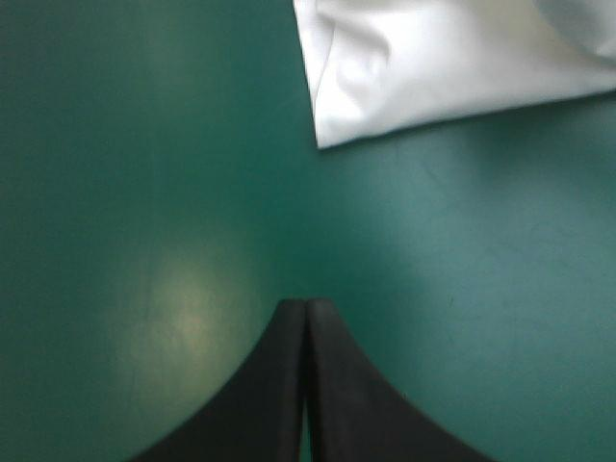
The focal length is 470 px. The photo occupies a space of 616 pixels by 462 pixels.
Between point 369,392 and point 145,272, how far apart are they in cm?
30.6

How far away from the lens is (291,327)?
0.324 feet

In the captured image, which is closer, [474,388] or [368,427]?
[368,427]

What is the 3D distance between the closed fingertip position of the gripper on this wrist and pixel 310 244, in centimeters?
21.4

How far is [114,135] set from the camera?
0.368 m

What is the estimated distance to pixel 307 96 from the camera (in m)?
0.343

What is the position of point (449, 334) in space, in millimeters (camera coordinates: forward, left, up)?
(314, -95, -83)

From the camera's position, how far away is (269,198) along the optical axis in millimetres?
342

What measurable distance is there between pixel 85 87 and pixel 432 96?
26.3 centimetres

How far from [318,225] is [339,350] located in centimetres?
24.5

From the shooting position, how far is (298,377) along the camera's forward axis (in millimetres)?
88

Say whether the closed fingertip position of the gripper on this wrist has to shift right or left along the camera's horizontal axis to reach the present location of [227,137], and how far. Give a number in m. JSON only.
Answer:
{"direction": "left", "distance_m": 0.058}

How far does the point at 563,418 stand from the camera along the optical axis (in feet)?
0.978

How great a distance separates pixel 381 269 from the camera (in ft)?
1.064

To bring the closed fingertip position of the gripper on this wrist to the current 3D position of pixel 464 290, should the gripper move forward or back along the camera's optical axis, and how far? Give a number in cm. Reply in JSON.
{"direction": "forward", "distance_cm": 19.4}

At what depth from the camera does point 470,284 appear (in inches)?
12.36

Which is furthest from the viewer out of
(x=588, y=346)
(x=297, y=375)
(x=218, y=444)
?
(x=588, y=346)

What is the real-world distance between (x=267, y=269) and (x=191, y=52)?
0.174 m

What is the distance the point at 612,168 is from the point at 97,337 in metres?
0.372

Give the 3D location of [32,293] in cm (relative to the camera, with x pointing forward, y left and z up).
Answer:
(36.9, 20.9, -6.6)

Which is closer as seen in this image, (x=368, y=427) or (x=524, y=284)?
(x=368, y=427)

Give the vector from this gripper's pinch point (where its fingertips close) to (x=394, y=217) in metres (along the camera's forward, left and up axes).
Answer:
(0.206, -0.060, 0.025)

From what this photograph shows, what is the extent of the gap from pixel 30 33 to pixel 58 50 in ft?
0.100

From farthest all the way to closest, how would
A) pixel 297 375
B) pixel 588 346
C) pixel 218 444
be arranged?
1. pixel 588 346
2. pixel 297 375
3. pixel 218 444

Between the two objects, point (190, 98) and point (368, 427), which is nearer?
point (368, 427)

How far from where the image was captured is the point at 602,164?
12.05 inches

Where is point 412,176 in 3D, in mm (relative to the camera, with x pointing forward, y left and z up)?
(326, -74, 21)
